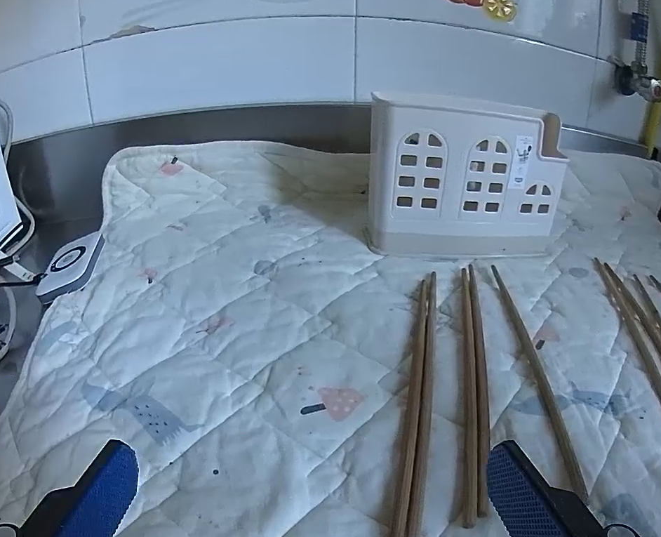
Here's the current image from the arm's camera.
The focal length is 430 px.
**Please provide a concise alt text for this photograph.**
Wooden chopsticks and a cream plastic holder rest on a patterned quilted mat before a tiled wall.

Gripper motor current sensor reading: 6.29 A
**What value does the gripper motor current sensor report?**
6.29 A

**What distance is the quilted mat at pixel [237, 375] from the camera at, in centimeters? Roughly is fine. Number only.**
27

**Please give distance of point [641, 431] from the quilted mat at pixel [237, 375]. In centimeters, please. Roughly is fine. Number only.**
28

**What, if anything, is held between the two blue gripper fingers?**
Nothing is held.

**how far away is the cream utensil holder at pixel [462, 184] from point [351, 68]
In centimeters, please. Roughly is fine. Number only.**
22

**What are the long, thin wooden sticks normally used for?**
Picking up and eating food.

